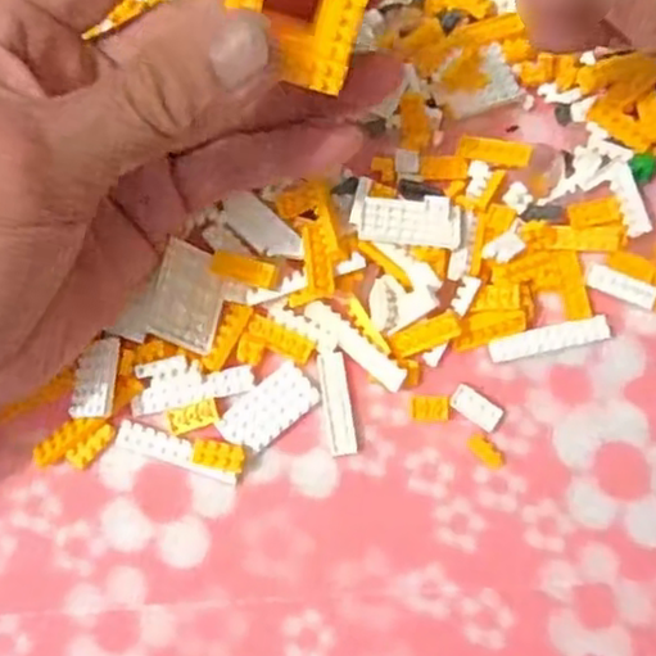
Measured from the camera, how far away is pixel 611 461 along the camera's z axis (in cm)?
28.3

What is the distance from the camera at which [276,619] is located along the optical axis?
10.40 inches

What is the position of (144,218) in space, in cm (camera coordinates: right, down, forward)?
(-5.4, -3.2, 24.8)

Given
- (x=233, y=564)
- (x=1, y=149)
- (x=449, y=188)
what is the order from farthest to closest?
(x=449, y=188) > (x=233, y=564) > (x=1, y=149)

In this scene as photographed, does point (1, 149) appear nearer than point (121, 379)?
Yes

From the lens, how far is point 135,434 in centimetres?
27.0

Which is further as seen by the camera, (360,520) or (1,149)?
(360,520)

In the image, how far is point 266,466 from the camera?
27.3cm

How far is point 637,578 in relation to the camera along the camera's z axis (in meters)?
0.275

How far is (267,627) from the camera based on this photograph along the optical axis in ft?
0.864

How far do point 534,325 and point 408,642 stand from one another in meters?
0.107

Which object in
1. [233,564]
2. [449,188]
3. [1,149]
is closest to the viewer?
[1,149]

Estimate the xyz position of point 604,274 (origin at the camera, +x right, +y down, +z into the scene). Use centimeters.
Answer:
(9.1, -1.8, 29.2)

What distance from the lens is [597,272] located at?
0.957 feet

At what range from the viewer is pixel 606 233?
293 mm

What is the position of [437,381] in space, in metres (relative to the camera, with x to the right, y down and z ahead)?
(0.035, 0.017, 0.281)

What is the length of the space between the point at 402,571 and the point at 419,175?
0.424 feet

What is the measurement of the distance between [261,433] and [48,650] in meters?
0.090

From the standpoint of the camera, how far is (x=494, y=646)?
0.880 feet

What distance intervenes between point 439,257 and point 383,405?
51mm

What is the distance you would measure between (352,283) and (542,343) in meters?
0.065
